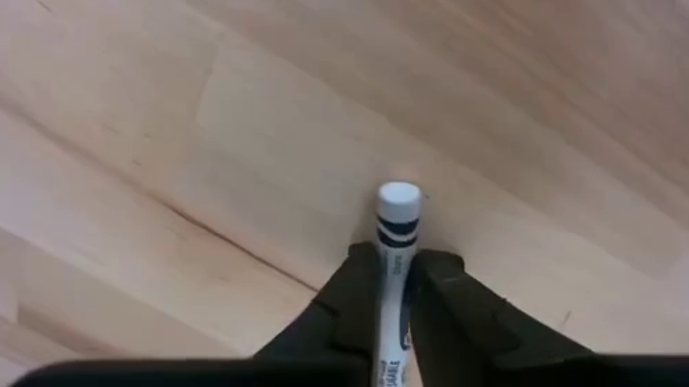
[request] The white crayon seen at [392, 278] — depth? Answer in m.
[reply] 0.104
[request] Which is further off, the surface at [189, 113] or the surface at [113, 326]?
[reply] surface at [113, 326]
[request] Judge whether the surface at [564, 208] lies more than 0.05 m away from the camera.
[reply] Yes
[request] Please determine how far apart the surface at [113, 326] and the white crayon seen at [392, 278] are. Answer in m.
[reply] 0.096
